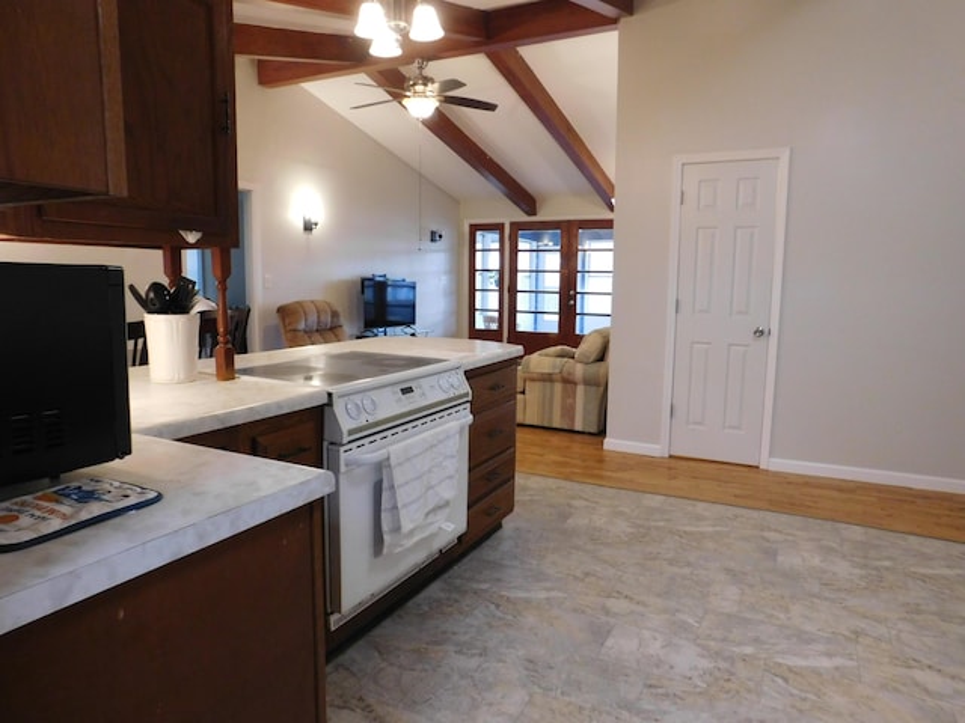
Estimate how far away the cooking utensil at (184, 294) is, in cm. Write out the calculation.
Edge pixels: (182, 275), (182, 313)
True size ≈ 11.8 cm
Size in the image = 313 − 275 = 38 px
Focal length ≈ 650 px
Distance = focal length × true size / size in the image = 650 × 11.8 / 38 = 201.8 cm
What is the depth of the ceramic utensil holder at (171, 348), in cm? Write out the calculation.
Edge pixels: (171, 314), (171, 383)
True size ≈ 21.7 cm
Size in the image = 383 − 314 = 69 px
Distance = focal length × true size / size in the image = 650 × 21.7 / 69 = 204.4 cm
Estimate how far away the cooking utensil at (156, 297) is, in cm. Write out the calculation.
Edge pixels: (156, 281), (156, 313)
True size ≈ 9.8 cm
Size in the image = 313 − 281 = 32 px
Distance = focal length × true size / size in the image = 650 × 9.8 / 32 = 199.1 cm
